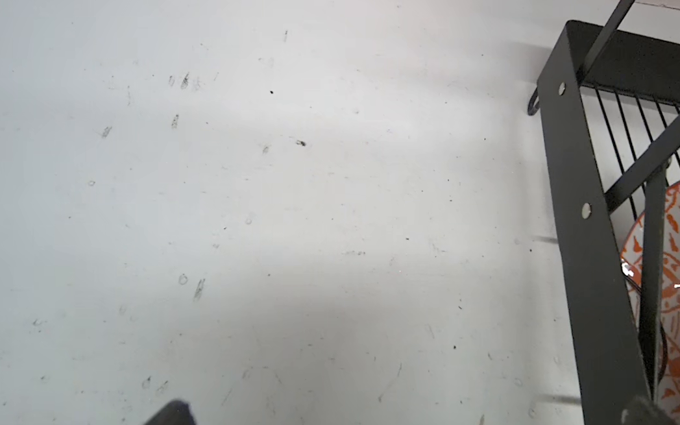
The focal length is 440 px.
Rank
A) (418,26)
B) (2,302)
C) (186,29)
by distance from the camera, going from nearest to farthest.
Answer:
(2,302) < (186,29) < (418,26)

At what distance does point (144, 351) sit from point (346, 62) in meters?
0.235

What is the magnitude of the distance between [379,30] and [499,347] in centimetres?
26.7

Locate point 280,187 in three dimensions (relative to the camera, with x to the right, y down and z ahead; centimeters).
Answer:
(-3.5, -1.6, 28.7)

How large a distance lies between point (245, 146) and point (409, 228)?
12.0 centimetres

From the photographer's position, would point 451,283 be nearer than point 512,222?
Yes

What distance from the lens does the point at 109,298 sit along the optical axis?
247 millimetres

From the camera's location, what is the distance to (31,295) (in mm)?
247

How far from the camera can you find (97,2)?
1.213ft

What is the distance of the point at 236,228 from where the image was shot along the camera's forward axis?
27.0 cm

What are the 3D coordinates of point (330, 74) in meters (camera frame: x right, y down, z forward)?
(-0.005, -0.104, 0.345)

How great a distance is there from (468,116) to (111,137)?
24.7 centimetres

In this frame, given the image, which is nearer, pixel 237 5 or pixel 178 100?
pixel 178 100

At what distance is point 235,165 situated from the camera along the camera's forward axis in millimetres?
294

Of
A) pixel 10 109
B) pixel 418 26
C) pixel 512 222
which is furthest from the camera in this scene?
pixel 418 26

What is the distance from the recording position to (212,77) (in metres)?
0.334

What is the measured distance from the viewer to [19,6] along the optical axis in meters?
0.360

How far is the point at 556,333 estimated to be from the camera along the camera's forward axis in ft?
0.799

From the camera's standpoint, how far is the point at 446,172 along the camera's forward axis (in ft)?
0.985

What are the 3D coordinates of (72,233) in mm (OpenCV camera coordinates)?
(-142, 9, 265)

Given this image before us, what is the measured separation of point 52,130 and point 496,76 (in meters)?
0.324

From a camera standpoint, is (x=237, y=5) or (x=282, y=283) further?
(x=237, y=5)
